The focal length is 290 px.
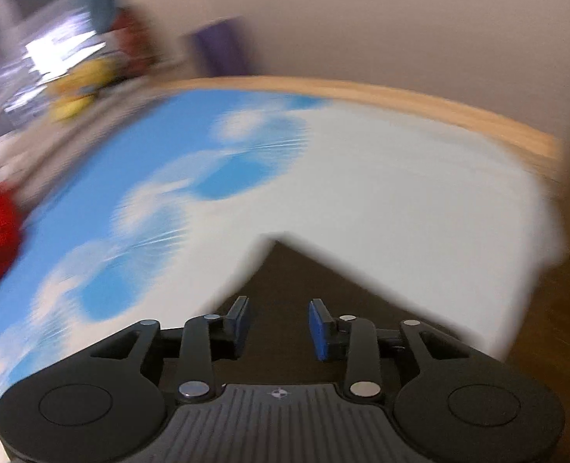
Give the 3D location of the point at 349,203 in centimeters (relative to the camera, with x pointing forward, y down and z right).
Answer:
(36.9, -3.6, 8.3)

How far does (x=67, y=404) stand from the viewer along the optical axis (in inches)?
1.59

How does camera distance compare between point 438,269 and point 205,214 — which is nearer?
point 438,269

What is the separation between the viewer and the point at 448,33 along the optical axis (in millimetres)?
564

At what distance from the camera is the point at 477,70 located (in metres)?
0.584

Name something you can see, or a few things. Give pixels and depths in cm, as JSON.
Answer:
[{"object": "white sheet", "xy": [400, 193], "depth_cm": 34.8}, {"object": "plain pale wall", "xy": [400, 26], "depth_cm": 65.4}]

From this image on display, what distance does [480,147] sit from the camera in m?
0.341

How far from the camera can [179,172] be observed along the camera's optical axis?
584 millimetres

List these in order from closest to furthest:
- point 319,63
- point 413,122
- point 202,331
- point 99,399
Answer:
point 99,399 < point 202,331 < point 413,122 < point 319,63

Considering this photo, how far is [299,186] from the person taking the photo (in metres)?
0.425

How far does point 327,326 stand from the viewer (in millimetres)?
99

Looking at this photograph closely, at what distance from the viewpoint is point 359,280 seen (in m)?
0.291

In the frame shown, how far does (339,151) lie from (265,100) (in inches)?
12.82

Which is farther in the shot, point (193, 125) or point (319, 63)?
point (319, 63)

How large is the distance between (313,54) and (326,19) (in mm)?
174

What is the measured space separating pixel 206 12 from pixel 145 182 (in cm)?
108.2

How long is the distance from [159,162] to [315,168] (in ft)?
1.393

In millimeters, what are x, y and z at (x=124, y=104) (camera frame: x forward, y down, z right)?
(1163, -627, -782)
